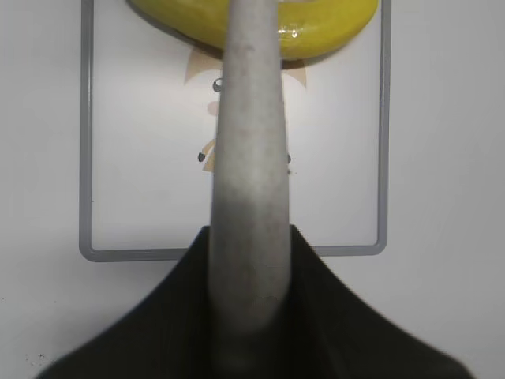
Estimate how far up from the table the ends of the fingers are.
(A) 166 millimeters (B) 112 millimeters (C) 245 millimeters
A
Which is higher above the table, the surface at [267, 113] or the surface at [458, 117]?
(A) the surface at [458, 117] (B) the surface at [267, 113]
B
